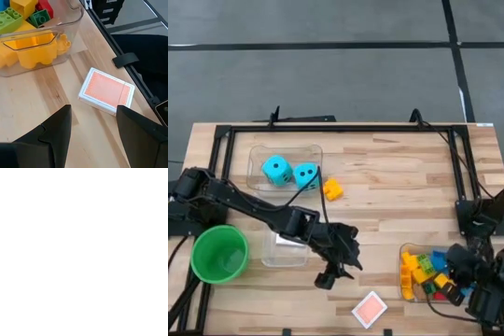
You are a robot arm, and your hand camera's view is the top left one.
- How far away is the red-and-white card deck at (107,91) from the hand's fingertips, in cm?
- 16.9cm.
